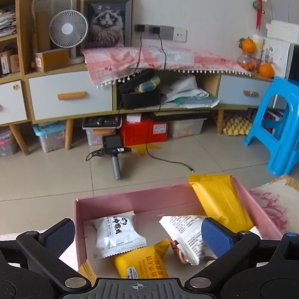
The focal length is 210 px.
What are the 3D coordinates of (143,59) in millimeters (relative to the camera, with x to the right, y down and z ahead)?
(-22, -408, 898)

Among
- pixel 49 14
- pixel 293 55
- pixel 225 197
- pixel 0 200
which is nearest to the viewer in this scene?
pixel 225 197

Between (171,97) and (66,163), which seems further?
(171,97)

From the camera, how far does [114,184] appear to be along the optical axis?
33.16 inches

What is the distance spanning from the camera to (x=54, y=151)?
3.291 feet

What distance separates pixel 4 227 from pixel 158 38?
116.6 cm

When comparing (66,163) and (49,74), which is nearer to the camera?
(49,74)

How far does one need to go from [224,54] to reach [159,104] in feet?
2.114

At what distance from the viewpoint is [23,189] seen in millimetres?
765

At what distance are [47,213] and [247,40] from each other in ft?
4.793

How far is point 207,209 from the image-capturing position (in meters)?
0.286

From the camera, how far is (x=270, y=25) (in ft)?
3.648

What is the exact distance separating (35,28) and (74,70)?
308 mm

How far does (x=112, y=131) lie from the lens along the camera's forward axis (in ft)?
3.354

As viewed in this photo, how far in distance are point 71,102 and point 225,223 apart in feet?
2.688

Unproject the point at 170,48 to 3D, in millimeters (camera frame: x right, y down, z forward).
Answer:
(124, -594, 1140)

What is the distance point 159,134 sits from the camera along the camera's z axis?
110.8 centimetres

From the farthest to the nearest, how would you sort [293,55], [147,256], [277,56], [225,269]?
[277,56]
[293,55]
[147,256]
[225,269]

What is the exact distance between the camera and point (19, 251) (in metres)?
0.075

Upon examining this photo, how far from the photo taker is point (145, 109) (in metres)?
1.000

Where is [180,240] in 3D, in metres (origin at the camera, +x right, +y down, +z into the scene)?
(0.037, 0.102, 0.223)

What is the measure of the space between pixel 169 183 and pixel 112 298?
0.826m
